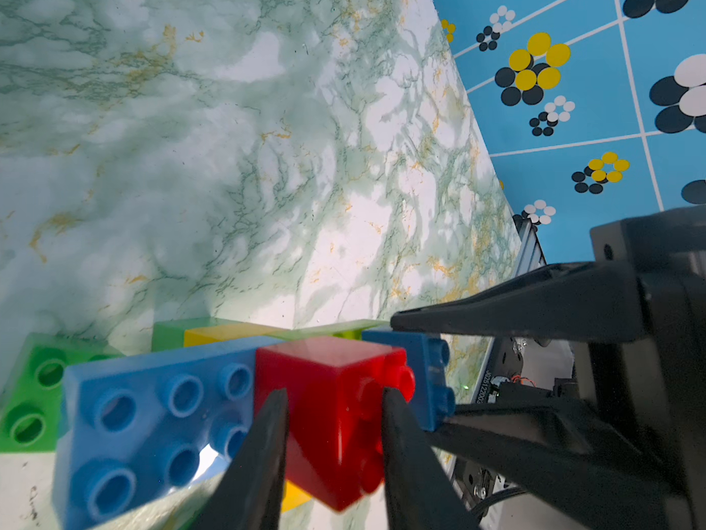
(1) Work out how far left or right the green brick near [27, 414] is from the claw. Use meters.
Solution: Best guess: 0.100 meters to the left.
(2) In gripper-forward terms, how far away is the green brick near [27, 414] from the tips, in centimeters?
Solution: It's 1.2 centimeters.
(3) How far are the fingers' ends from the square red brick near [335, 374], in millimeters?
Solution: It measures 15 millimeters.
